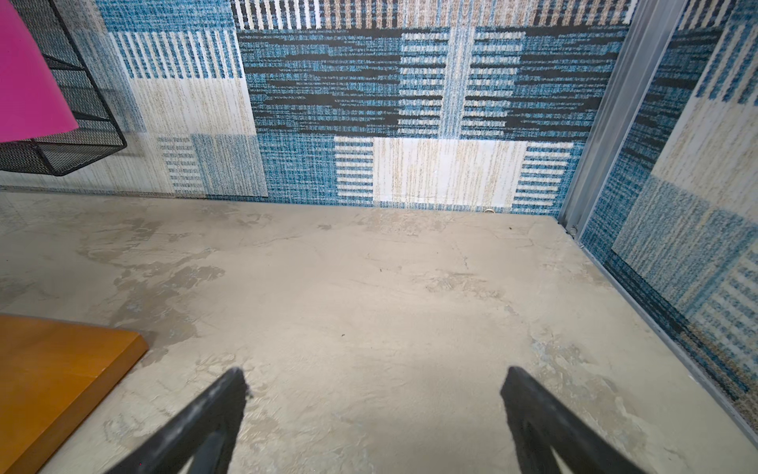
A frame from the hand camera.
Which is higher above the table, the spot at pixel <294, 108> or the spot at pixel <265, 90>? spot at pixel <265, 90>
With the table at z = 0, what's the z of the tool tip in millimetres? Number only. 123
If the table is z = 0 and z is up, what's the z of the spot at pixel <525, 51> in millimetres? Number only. 220
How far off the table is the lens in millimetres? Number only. 215
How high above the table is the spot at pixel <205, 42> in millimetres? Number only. 230
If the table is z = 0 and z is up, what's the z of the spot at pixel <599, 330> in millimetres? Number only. 0
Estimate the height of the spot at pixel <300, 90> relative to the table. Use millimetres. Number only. 169
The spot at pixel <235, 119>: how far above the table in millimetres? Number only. 124
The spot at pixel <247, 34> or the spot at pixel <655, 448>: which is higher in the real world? spot at pixel <247, 34>
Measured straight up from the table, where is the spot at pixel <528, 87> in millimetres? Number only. 177
